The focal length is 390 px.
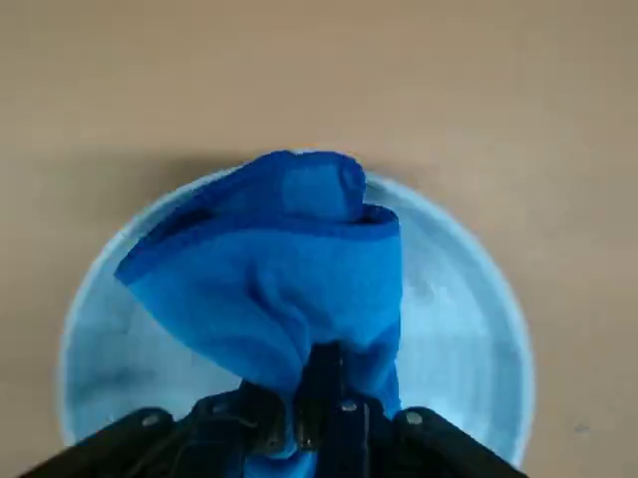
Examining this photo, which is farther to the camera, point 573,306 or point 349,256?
point 573,306

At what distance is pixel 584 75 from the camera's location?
0.167 m

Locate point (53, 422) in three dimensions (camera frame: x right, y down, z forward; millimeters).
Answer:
(-134, 90, 190)

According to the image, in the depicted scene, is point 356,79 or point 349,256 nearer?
point 349,256

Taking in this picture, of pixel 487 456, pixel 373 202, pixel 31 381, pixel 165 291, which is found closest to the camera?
pixel 487 456

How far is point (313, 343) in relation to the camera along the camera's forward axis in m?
0.143

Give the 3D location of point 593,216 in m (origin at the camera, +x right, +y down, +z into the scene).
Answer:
(0.124, -0.012, 0.174)

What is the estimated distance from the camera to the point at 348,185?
148 millimetres

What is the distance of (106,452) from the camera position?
83 millimetres

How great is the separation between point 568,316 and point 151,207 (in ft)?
0.628

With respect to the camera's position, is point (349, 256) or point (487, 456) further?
point (349, 256)

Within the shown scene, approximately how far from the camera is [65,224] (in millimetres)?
178

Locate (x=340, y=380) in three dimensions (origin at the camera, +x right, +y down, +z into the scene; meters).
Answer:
(0.006, 0.043, 0.119)

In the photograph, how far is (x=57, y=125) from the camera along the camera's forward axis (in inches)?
6.81

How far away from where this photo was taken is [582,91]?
16.8cm

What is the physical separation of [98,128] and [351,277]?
5.23 inches

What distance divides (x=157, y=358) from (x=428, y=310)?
127 mm

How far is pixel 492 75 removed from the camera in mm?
167

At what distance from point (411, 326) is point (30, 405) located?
0.190m

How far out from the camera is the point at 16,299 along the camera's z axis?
7.20 inches

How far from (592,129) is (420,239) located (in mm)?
93

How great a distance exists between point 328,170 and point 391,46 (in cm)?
6.7

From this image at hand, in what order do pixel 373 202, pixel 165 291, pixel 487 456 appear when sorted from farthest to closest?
pixel 373 202 > pixel 165 291 > pixel 487 456
